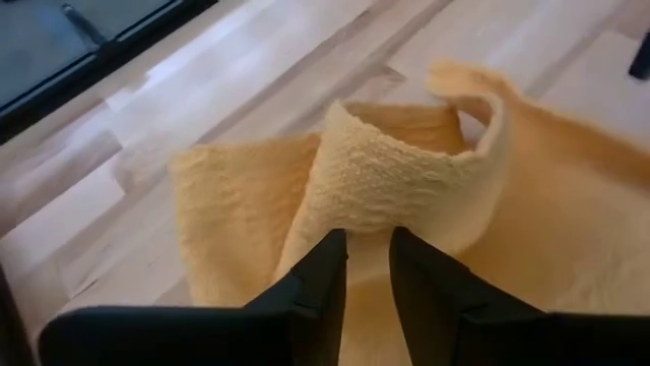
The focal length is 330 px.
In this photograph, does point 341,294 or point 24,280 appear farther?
point 24,280

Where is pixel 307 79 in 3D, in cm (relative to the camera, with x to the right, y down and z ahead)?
(-1.8, -9.4, 29.1)

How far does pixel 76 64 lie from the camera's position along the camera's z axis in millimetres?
311

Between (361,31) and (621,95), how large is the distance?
0.22 meters

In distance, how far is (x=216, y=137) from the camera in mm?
271

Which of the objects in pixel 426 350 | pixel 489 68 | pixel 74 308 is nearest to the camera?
pixel 426 350

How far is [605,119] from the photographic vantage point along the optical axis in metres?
0.24

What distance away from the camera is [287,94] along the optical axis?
28.6 centimetres

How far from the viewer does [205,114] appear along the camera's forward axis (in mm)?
285

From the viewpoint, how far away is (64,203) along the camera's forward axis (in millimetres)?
260

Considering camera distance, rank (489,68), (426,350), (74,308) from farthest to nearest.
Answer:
(489,68) > (74,308) > (426,350)

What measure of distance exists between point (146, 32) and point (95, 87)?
0.246 ft

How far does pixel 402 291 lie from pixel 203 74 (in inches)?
11.52

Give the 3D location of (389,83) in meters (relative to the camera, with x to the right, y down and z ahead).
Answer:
(0.053, -0.088, 0.283)

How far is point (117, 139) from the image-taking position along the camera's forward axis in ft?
0.93

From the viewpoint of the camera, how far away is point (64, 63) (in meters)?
0.31

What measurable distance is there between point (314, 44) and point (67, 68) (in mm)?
236

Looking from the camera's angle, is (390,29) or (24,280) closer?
(24,280)

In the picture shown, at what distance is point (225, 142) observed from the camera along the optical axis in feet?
0.88

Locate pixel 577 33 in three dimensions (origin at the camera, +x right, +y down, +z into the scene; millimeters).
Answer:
(218, -134, 284)

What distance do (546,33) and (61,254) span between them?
43.5 centimetres

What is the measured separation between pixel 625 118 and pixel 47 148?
0.47 metres

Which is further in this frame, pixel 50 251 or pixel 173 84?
pixel 173 84
